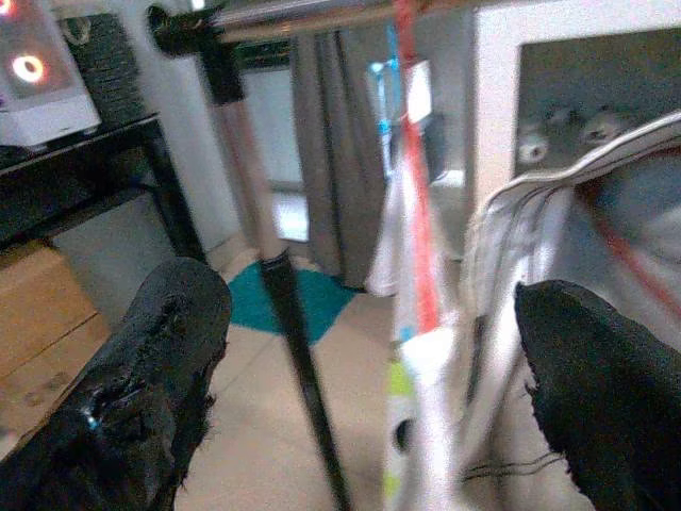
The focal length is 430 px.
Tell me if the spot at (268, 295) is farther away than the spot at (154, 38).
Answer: Yes
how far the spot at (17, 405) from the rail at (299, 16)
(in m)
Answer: 1.298 m
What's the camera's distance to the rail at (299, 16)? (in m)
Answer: 0.223 m
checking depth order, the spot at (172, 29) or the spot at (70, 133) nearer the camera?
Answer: The spot at (172, 29)
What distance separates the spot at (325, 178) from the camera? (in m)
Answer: 1.203 m
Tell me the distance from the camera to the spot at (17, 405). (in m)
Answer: 1.104 m
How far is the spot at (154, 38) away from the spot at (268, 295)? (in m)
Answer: 0.207 m
